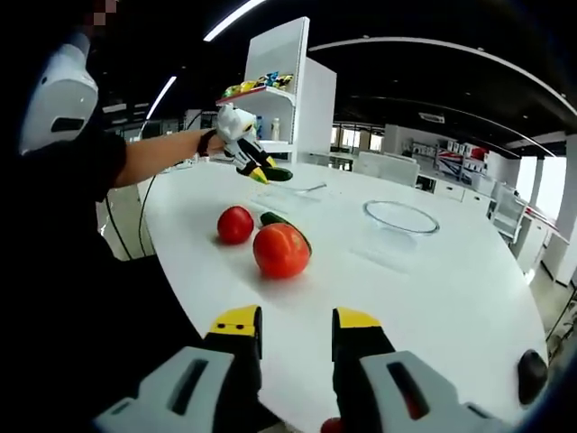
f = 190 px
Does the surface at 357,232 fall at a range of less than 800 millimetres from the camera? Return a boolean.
true

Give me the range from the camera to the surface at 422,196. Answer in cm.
approx. 85.0 centimetres

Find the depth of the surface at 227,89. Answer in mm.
approx. 1331 millimetres

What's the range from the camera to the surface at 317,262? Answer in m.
approx. 0.311 metres

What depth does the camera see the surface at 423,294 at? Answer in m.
approx. 0.235 metres

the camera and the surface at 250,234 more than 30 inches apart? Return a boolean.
false

